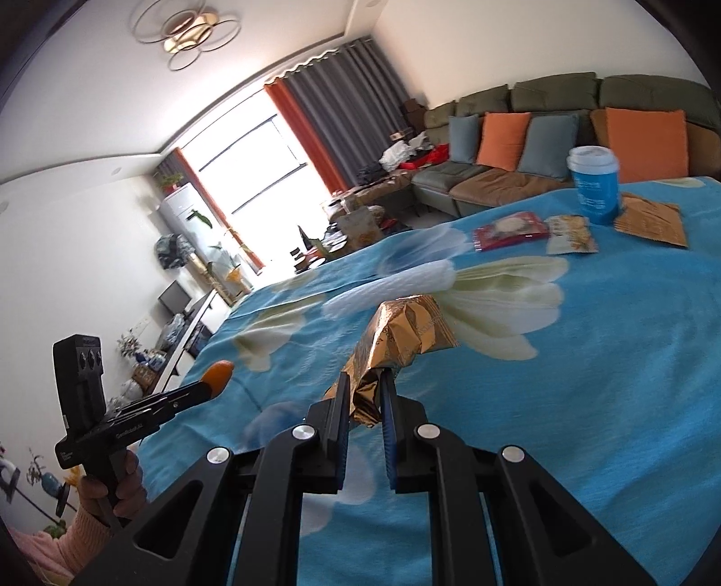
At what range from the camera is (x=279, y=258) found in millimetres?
3759

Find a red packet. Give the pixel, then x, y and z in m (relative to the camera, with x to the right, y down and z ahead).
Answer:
[511, 229], at (0.162, -0.090, 0.262)

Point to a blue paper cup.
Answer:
(595, 184)

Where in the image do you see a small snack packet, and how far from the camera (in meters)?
[569, 234], 0.202 meters

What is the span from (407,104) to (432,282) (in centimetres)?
345.9

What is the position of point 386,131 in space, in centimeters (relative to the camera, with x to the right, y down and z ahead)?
(30.0, -232.3, 301.4)

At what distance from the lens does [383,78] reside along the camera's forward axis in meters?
2.599

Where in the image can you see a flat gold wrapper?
(651,218)

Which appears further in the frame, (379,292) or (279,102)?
(279,102)

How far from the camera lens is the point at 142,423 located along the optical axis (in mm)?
149

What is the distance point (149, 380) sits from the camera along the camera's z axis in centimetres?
155.0

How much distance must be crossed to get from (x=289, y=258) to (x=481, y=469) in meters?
3.641

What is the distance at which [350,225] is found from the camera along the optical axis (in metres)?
1.135

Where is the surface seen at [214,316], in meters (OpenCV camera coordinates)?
(-1.522, 0.041, 2.552)

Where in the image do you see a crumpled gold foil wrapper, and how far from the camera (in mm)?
(406,336), 127 mm

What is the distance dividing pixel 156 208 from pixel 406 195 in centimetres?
313.5

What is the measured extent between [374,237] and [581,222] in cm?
98.8

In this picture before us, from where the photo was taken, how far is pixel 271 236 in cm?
380.8

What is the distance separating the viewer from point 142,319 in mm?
1926

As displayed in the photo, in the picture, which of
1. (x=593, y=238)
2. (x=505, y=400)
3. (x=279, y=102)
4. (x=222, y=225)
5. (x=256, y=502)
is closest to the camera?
(x=256, y=502)

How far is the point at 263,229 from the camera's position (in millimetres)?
3733

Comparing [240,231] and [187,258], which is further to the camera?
[240,231]
